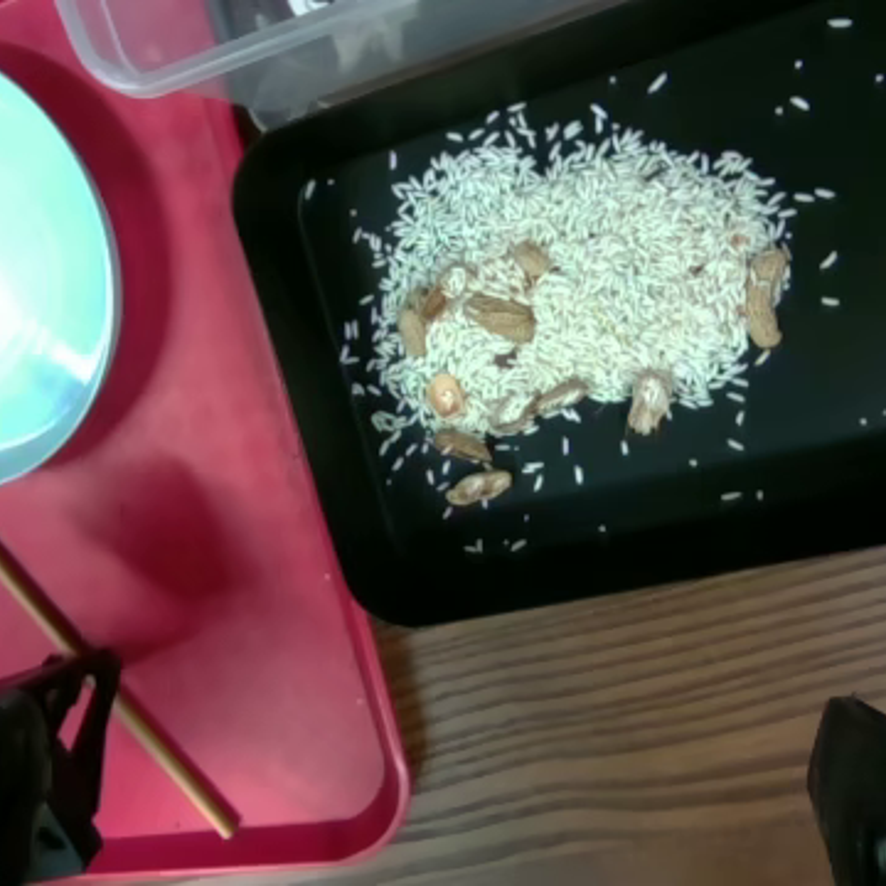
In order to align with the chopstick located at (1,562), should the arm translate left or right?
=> left
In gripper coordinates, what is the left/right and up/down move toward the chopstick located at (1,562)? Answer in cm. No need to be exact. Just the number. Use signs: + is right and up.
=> [-20, -14]
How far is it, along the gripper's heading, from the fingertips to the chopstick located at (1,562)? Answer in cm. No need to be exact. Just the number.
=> 25
